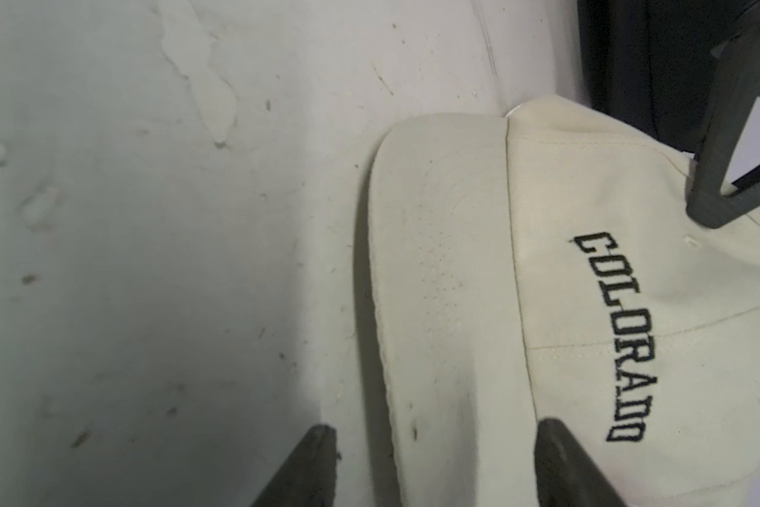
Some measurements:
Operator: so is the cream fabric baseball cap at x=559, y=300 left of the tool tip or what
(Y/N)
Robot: N
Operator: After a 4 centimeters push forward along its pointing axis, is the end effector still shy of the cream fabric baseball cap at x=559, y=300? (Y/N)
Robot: Y
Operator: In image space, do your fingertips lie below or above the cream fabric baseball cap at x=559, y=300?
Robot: below
